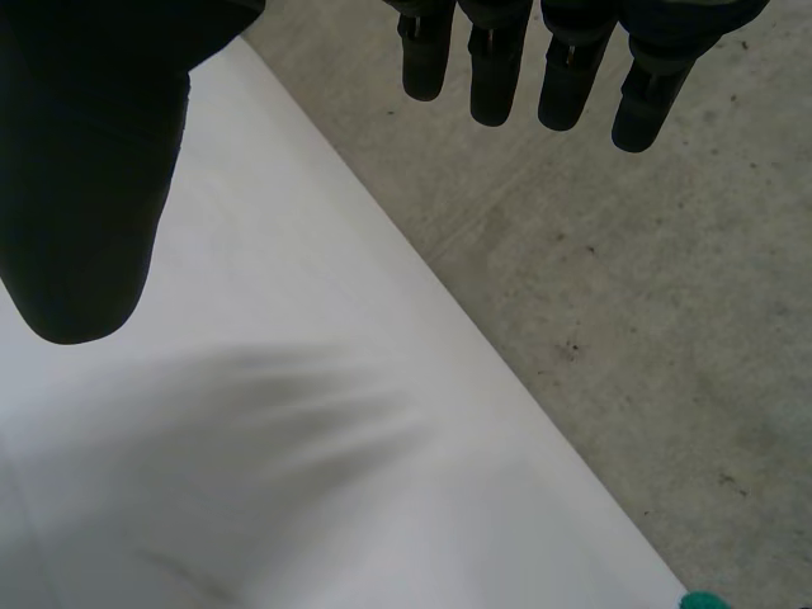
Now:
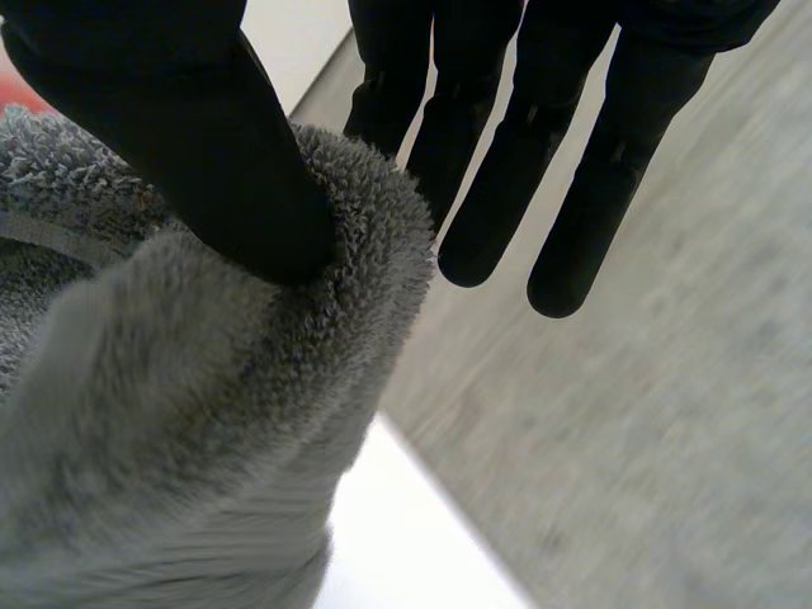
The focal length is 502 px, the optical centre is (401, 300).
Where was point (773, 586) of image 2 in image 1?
[781, 382]
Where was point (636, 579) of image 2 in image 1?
[649, 381]
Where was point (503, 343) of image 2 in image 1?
[537, 158]
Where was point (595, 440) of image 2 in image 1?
[625, 253]
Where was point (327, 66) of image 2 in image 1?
out of view
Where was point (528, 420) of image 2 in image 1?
[557, 235]
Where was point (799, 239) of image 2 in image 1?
out of view
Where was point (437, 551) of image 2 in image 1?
[460, 342]
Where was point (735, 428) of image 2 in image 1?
[771, 236]
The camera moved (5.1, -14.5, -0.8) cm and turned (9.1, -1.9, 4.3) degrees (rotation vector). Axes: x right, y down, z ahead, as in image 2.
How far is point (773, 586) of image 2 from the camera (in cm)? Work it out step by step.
Same point in image 1: (781, 382)
Lens distortion: small
Without the rotation = (781, 382) rotated by (-9.1, 1.9, -4.3) degrees = (831, 438)
Disparity in y = 438 - 586 = -148 px
Pixels from centre = 438 - 300 = 138 px
Depth = (focal length · move down - pixels from centre · move ahead) / disparity = (502 · (-14.5) - 138 · (-0.8)) / (-148) = (-7279 - (-110.4)) / (-148) = -7168.6 / (-148) = 48.4 cm
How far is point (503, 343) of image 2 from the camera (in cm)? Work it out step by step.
Same point in image 1: (537, 158)
Lens distortion: small
Without the rotation = (537, 158) rotated by (-9.1, 1.9, -4.3) degrees = (542, 230)
Disparity in y = 230 - 343 = -113 px
Pixels from centre = 230 - 300 = -70 px
Depth = (focal length · move down - pixels from centre · move ahead) / disparity = (502 · (-14.5) - (-70) · (-0.8)) / (-113) = (-7279 - 56) / (-113) = -7335 / (-113) = 64.9 cm
